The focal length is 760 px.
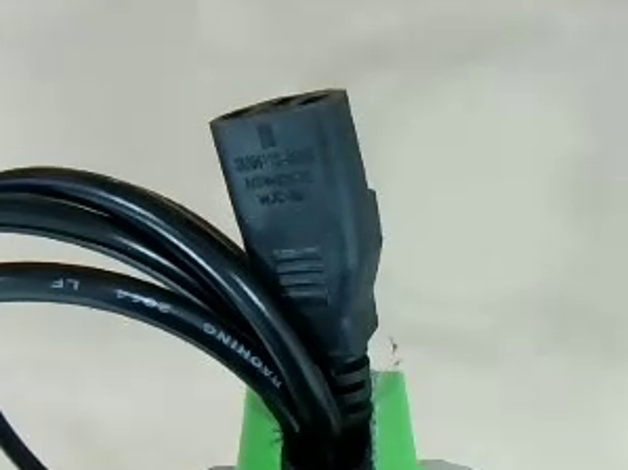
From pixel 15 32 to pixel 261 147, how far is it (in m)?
0.169

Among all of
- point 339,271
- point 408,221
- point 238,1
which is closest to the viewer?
point 339,271

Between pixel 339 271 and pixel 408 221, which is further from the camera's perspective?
pixel 408 221

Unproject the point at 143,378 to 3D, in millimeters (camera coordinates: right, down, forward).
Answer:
(-68, 57, 296)

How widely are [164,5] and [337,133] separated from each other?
0.482 ft

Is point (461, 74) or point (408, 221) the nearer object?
point (461, 74)

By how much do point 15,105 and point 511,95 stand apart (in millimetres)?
173

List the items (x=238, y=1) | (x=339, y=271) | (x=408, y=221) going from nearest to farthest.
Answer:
(x=339, y=271), (x=238, y=1), (x=408, y=221)

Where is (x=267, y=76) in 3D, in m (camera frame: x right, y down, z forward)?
(-0.015, -0.052, 0.248)

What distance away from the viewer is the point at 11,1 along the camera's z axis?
24.0 centimetres

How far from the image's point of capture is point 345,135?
0.384 ft

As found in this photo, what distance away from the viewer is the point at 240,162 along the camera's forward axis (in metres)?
0.120

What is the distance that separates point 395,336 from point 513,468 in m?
0.085

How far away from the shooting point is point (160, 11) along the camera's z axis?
24.0cm

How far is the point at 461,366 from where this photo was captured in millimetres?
287

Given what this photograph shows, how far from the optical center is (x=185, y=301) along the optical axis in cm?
12.5

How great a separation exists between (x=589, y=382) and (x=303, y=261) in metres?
0.207

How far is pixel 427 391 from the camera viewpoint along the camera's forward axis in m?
0.292

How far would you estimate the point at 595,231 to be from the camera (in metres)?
0.263

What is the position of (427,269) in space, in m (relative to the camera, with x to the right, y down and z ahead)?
(0.041, 0.013, 0.272)

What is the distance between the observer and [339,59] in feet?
0.802

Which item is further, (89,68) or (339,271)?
(89,68)

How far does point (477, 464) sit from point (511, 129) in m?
0.144
